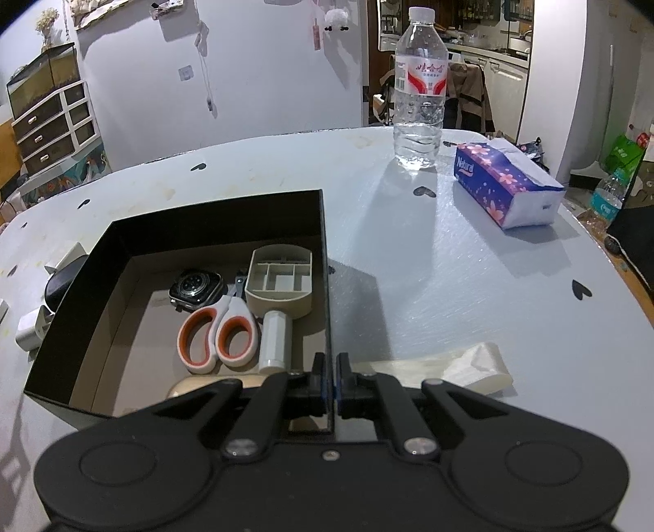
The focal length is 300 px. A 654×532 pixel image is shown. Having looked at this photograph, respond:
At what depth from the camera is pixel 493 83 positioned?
4.969ft

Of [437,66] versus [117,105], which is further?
[117,105]

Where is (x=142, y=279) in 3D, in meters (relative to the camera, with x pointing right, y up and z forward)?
(-0.189, 0.004, 0.258)

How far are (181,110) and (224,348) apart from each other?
116.3cm

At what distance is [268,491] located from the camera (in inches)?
1.60

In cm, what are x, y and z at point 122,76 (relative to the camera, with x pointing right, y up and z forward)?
(-84.1, 81.8, 76.5)

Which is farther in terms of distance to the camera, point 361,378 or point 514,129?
point 514,129

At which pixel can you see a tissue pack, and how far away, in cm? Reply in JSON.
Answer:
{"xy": [505, 184], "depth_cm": 25.8}

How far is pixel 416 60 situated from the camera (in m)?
0.277

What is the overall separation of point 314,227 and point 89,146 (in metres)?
1.267

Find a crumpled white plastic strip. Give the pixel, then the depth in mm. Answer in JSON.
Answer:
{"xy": [474, 368], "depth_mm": 169}

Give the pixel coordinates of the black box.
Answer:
(320,246)

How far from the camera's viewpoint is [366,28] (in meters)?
0.805

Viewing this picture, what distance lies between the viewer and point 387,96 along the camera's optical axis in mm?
1009

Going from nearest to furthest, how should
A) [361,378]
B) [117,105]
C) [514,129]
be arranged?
1. [361,378]
2. [117,105]
3. [514,129]

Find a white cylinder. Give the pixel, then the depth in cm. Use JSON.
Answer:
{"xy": [276, 340], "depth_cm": 18.7}

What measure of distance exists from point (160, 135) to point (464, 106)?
1.243 meters

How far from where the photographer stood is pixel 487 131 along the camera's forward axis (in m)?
1.065

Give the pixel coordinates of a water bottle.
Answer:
[419,94]

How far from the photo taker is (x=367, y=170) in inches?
15.10

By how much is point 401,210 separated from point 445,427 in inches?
10.94

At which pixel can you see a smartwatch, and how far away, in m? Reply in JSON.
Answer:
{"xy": [196, 289], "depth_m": 0.231}

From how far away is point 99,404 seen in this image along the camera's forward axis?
0.168 meters
